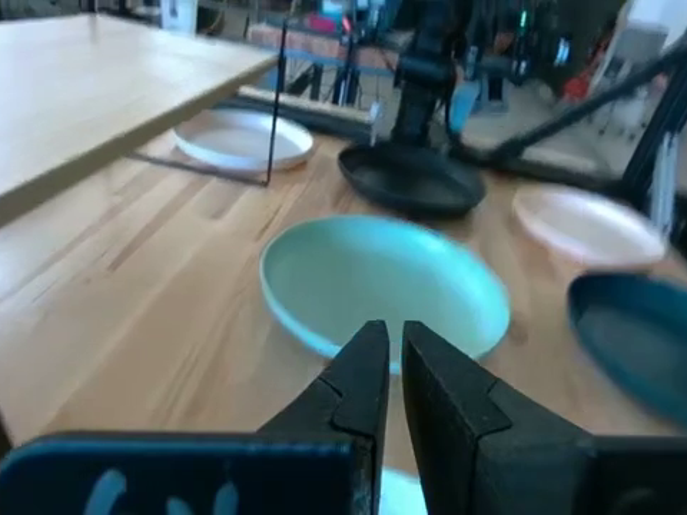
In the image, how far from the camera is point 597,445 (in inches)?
1.40

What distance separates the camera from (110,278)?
35.8 centimetres

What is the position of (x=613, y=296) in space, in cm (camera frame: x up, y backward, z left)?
(-3.8, -44.2, -26.4)

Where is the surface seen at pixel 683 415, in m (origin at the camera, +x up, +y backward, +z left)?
(-0.109, -0.308, -0.234)

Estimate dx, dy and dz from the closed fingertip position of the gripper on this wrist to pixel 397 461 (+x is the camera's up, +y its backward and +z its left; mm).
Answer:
(-97, -153, -17)

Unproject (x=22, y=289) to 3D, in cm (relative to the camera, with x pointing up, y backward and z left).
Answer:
(-2.3, -33.2, 22.8)

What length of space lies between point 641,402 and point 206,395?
12.00 inches

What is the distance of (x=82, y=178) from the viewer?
208 mm

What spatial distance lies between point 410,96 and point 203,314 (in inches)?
19.17

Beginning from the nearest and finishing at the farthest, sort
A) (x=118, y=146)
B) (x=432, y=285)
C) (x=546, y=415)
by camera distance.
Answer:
(x=546, y=415) < (x=118, y=146) < (x=432, y=285)

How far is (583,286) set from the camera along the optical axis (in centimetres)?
42.3

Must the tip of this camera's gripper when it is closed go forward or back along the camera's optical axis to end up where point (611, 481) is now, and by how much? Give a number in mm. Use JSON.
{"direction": "back", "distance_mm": 74}

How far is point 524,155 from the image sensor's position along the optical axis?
2.570ft

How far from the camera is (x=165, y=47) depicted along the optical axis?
401 millimetres

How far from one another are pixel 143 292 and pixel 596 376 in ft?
1.154

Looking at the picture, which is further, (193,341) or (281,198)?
(281,198)

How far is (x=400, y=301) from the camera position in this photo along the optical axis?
382 millimetres

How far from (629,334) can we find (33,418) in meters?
0.454

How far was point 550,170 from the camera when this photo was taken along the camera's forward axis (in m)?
0.746

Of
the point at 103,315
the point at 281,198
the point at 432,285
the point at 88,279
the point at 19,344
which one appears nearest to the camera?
the point at 19,344

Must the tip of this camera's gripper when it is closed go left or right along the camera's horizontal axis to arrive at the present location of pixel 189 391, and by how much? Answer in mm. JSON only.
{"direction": "left", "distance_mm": 106}

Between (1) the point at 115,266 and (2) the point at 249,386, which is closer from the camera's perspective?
(2) the point at 249,386

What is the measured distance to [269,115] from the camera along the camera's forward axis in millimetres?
759

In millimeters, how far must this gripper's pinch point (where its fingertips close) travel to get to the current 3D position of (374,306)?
261

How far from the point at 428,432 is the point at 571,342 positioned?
0.351m

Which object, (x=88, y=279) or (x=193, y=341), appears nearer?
(x=193, y=341)

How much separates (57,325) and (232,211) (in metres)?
0.208
